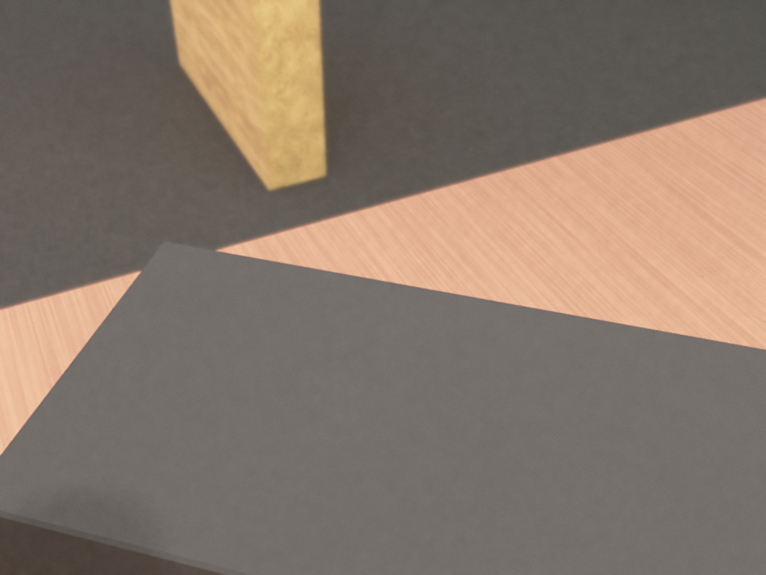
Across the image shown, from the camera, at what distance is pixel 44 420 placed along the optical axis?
0.188 m

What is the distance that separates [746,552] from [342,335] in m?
0.095

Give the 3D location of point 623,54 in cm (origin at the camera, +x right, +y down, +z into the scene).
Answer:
(54.6, -52.9, 205.9)

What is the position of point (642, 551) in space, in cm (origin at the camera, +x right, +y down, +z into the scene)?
(4.7, 4.8, 16.5)

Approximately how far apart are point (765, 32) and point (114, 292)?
87.09 inches

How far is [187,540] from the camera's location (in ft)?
0.544

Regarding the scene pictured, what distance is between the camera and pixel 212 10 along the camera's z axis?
63.92 inches

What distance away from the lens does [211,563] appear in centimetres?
16.2

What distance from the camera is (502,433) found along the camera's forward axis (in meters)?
0.186

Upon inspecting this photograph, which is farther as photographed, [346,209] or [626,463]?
[346,209]

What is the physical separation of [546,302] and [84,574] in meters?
0.148

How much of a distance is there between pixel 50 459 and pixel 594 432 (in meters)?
0.110

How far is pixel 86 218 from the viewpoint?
155.8cm

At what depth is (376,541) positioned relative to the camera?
166mm

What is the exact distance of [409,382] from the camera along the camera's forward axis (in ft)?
0.646

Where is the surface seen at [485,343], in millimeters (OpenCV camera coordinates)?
(23, 13, 207)

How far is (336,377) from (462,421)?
0.097 ft

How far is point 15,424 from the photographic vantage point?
0.229 m

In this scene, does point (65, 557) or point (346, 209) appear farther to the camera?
point (346, 209)
